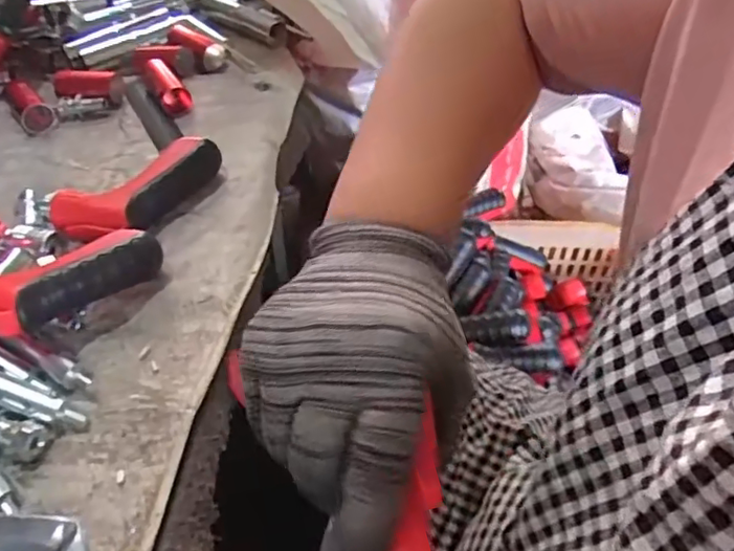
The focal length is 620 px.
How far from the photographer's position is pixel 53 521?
0.945ft

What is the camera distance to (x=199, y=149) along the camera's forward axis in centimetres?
48.5

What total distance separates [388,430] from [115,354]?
0.243 metres

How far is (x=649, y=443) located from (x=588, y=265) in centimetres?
79.2

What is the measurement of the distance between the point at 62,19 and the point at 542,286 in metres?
0.714

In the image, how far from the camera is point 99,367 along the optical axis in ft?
1.260

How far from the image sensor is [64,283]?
379 millimetres

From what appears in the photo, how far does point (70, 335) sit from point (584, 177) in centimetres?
77.6

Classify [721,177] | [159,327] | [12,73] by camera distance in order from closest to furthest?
1. [721,177]
2. [159,327]
3. [12,73]

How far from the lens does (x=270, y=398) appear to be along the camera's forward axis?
0.235 m

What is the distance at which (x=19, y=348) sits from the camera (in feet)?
1.251

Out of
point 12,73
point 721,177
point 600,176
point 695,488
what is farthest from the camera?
point 600,176

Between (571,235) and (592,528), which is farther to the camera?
(571,235)

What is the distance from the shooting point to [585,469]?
254 millimetres

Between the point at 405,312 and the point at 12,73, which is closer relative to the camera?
the point at 405,312

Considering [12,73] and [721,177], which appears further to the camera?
[12,73]

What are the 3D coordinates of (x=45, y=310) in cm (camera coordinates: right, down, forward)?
(-20.0, 2.2, 37.0)

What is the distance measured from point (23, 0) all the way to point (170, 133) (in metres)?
0.244

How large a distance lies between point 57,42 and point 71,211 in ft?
1.029

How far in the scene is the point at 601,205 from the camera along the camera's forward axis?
3.091 feet

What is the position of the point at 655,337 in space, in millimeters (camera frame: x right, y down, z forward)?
(101, 21, 231)

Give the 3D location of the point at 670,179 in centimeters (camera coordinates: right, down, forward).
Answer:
(12.0, -3.9, 25.6)

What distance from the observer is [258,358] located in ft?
0.784
